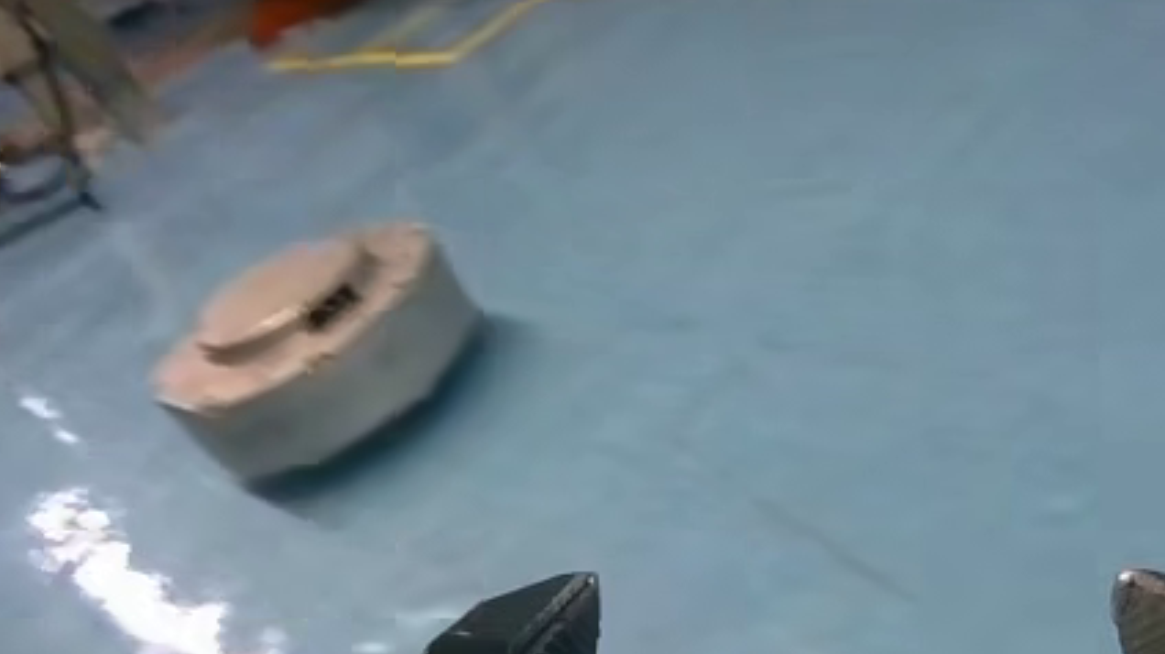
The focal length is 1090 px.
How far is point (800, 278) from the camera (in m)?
0.29
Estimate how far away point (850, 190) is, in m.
0.31
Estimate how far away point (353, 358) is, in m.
0.31
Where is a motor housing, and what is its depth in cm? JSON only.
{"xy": [314, 347], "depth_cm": 30.6}
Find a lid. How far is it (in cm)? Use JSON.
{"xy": [295, 289], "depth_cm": 32.4}
